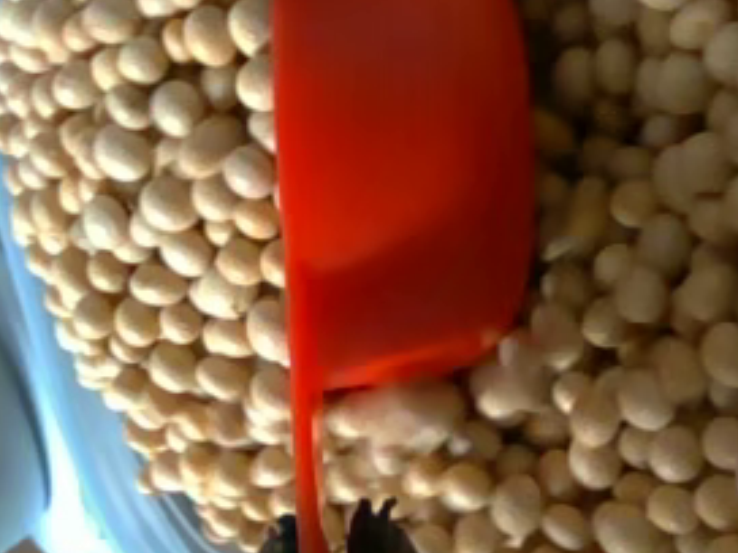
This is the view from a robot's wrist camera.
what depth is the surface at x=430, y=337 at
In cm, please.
approx. 9.7 cm

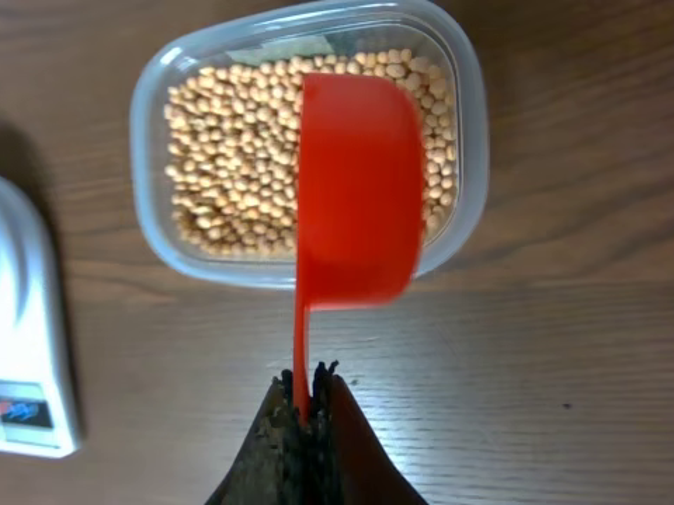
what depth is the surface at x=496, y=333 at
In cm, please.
approx. 25.0 cm

